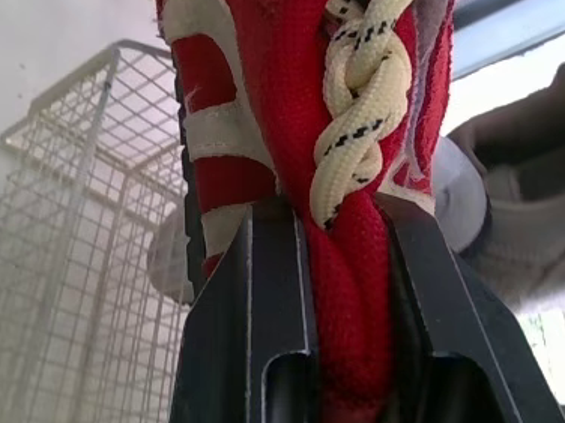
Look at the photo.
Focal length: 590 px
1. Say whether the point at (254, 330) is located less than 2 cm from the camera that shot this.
no
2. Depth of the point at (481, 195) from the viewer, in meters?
0.240 m
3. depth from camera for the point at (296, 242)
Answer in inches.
2.7 in
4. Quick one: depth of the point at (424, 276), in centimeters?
6.6 cm
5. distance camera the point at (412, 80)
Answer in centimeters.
7.6 cm
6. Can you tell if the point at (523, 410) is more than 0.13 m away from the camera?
no
